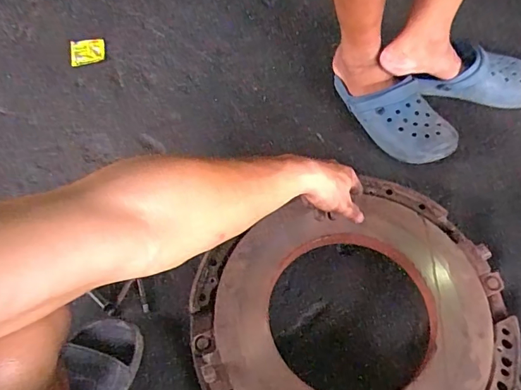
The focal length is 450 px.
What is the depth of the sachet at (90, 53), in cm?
96.8
